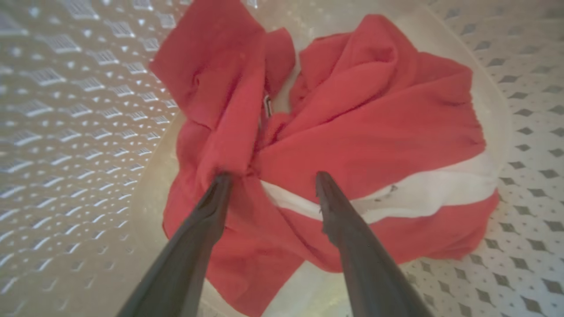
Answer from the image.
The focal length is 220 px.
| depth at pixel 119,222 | 5.6 inches |
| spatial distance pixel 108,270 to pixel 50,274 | 1.4 inches |
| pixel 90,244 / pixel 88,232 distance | 0.4 inches |
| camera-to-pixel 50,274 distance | 4.2 inches |
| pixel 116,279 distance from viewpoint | 5.7 inches |
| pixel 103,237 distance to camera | 5.3 inches |
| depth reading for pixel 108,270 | 5.5 inches |
